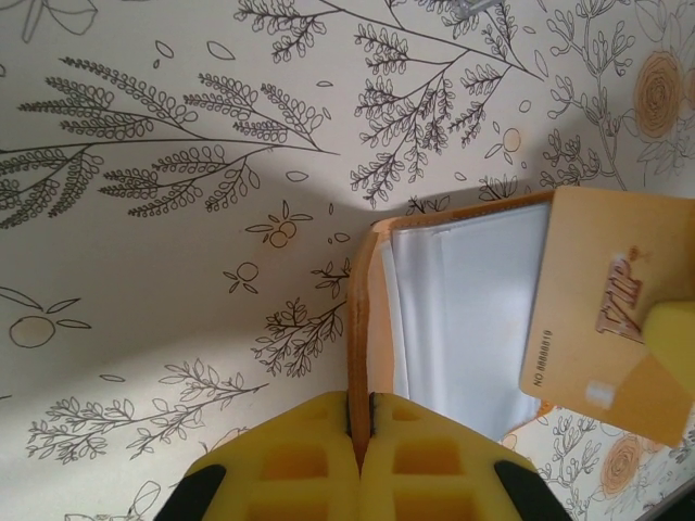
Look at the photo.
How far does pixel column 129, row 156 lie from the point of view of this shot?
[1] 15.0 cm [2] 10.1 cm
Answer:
2
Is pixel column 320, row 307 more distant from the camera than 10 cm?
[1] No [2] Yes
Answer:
2
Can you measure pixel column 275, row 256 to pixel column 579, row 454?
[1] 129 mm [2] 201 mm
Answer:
2
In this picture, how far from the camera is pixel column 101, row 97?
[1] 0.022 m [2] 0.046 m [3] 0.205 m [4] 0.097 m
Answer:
4
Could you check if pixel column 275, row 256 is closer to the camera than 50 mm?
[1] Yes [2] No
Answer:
2
